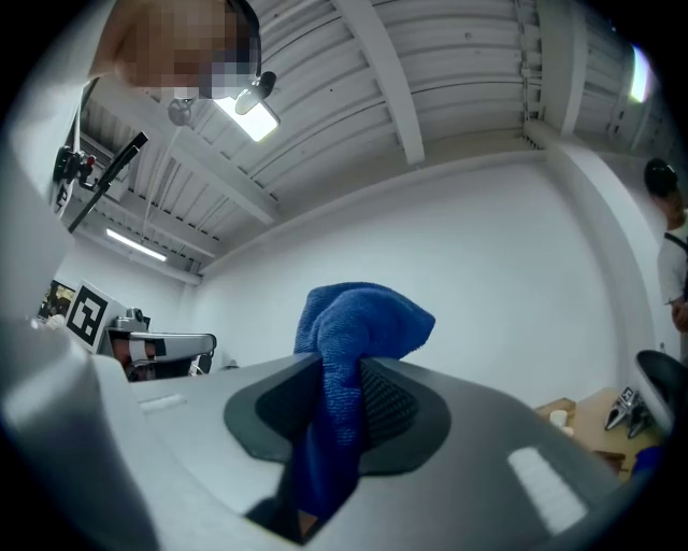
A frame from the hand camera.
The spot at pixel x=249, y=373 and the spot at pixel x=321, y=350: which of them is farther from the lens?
spot at pixel x=321, y=350
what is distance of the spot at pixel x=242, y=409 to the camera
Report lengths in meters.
0.039
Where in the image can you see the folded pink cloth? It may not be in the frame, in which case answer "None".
None
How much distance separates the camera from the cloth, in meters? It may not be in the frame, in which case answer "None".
0.100
